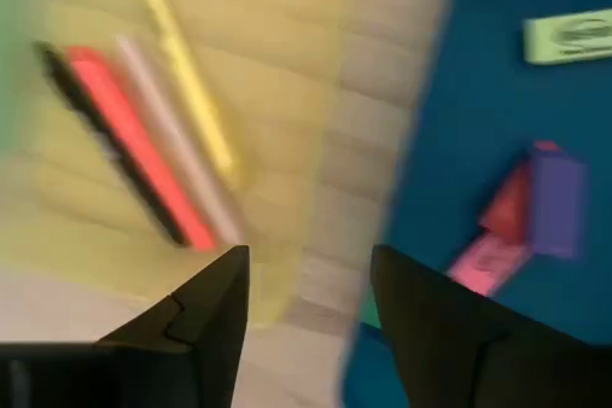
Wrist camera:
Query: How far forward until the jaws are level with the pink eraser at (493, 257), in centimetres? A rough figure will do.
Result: 8 cm
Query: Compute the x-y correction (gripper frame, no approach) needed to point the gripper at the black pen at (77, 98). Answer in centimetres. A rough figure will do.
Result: 13 cm left and 3 cm up
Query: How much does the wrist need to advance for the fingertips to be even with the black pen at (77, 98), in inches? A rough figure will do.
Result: 5 in
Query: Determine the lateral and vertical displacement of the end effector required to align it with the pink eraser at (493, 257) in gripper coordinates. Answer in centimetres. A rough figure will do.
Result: 9 cm right and 4 cm down
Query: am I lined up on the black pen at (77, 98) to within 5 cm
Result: no
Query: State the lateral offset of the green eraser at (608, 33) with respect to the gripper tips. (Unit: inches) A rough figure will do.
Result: 6 in right
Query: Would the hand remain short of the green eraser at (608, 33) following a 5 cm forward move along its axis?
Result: yes
